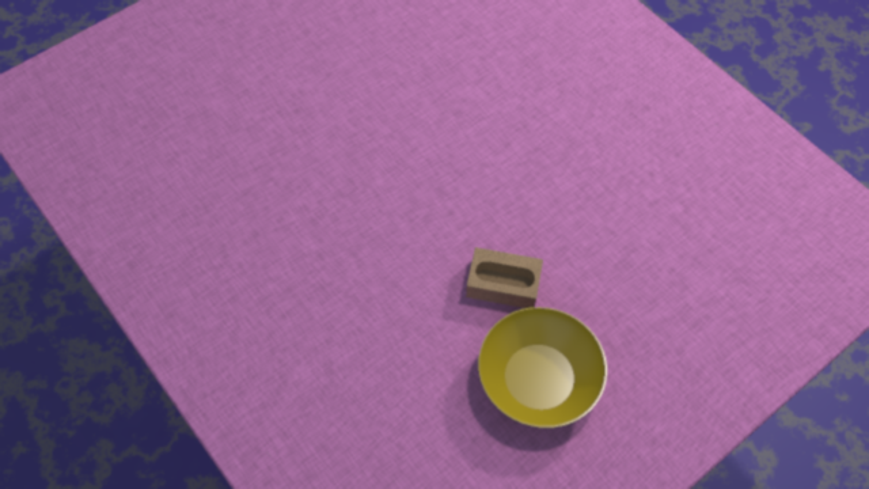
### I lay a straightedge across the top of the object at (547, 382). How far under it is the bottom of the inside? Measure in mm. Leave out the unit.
32

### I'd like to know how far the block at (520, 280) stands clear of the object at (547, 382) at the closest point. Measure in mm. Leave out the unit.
16

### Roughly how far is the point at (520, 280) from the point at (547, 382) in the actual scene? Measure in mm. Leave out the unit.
122

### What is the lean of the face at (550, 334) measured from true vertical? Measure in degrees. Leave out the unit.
47

